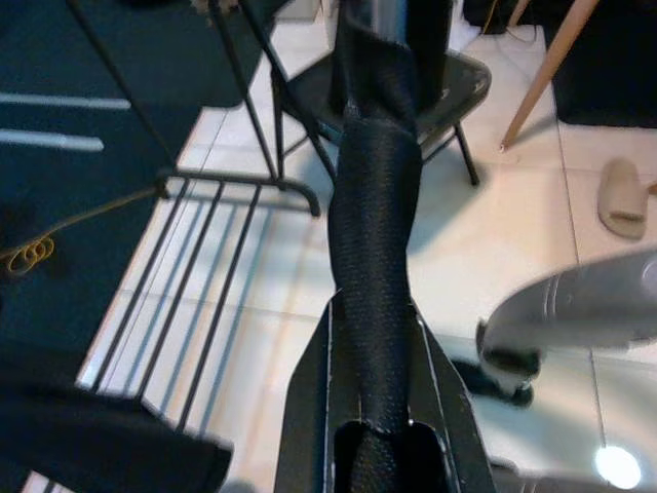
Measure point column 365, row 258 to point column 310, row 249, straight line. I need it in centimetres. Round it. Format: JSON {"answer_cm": 105}
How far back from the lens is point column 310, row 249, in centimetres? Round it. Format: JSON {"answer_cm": 113}
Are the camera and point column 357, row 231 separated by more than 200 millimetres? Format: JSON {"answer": false}
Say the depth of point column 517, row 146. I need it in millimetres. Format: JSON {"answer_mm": 1242}
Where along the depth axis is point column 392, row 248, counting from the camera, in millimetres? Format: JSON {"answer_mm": 86}
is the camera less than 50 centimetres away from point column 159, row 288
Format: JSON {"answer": false}
